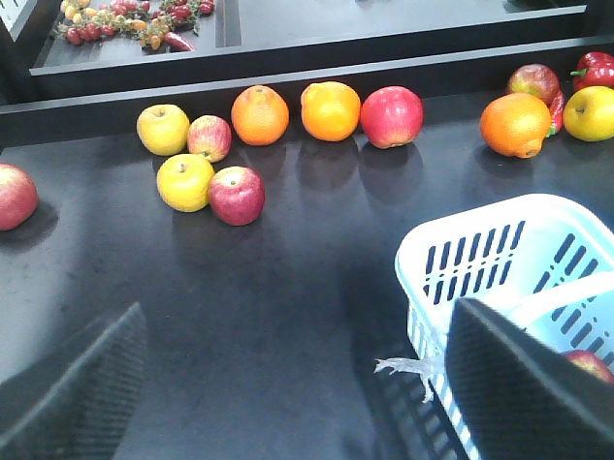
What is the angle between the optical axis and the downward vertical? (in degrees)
40
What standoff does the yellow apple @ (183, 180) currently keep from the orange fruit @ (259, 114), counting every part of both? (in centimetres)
9.3
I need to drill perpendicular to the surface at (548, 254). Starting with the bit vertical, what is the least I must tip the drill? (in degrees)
85
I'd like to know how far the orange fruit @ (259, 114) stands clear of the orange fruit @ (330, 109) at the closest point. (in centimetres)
2.2
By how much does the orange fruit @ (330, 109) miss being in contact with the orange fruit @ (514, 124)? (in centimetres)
17.4
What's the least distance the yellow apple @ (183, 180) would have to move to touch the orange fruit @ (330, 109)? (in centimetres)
16.3
